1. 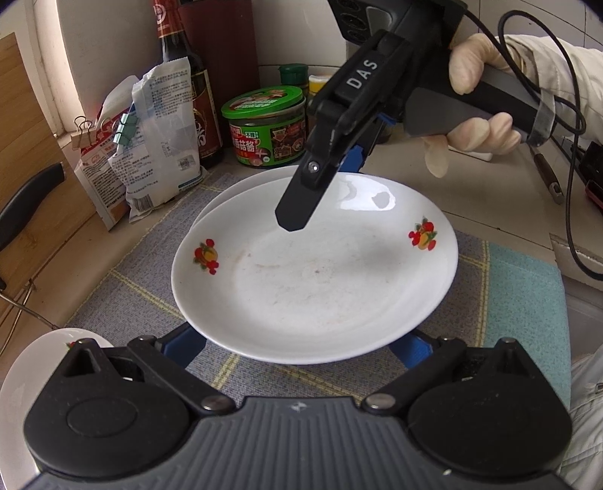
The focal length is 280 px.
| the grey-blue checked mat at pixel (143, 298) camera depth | 8.2 inches |
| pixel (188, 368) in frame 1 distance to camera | 6.6 inches |
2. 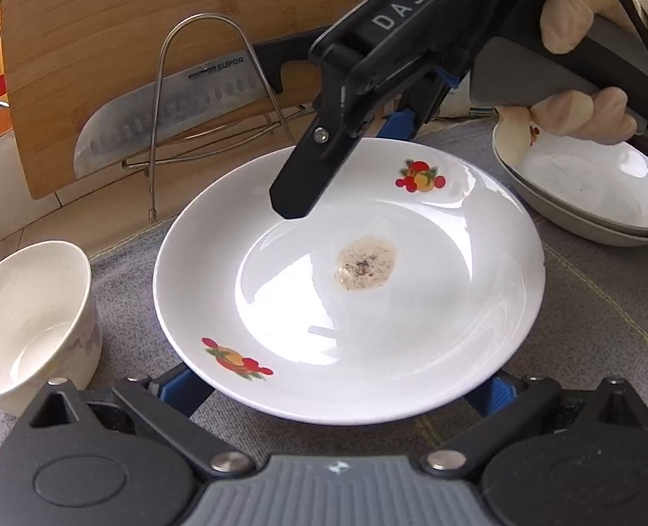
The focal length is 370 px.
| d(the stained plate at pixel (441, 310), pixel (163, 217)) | 9.0 inches |
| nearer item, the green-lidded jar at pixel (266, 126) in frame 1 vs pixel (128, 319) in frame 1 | pixel (128, 319) in frame 1 |
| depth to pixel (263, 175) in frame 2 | 7.9 inches |
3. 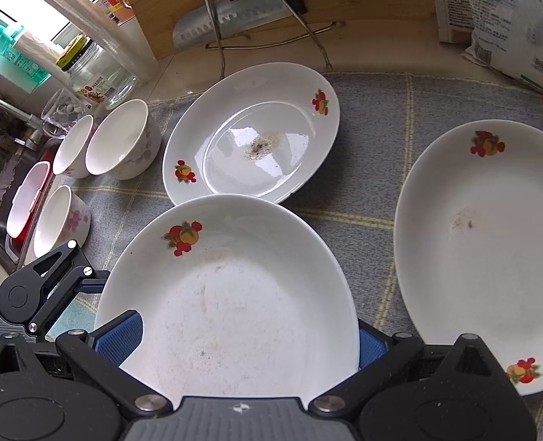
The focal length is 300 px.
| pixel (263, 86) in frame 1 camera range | 15.2 inches |
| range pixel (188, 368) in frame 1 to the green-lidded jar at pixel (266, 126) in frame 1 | 9.9 inches |
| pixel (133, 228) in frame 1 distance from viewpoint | 10.8 inches |
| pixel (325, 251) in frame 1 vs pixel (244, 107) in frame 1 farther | pixel (244, 107) in frame 1 |
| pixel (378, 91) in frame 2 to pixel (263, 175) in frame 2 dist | 4.1 inches |
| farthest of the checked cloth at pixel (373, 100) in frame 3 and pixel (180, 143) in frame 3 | pixel (180, 143) in frame 3 |
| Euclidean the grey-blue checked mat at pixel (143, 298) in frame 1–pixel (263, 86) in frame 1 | 14.0 inches |
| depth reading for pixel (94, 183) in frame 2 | 13.3 inches |
